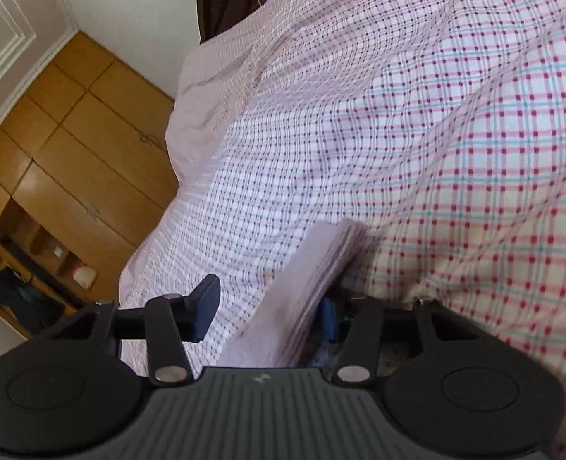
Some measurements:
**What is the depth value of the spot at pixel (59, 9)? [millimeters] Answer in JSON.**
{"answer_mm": 1718}

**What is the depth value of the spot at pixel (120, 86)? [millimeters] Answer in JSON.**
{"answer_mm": 2451}

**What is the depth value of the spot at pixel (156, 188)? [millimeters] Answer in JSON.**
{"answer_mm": 2614}

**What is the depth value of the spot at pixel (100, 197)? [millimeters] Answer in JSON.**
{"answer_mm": 2447}

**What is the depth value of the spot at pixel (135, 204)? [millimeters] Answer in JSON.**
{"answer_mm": 2557}

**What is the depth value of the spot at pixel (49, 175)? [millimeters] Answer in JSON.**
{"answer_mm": 2264}

